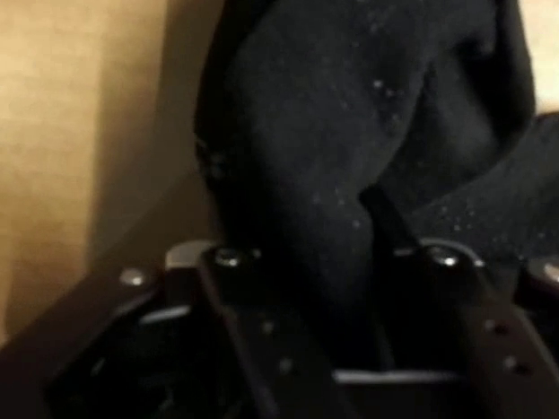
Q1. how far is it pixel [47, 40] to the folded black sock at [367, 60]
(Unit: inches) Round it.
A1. roughly 3 in

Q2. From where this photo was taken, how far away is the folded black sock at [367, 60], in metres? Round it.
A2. roughly 0.15 m

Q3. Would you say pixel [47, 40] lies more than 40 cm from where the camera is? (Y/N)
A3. N

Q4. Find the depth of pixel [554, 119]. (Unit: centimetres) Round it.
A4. roughly 19 cm

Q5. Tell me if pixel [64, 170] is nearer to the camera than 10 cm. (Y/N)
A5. N

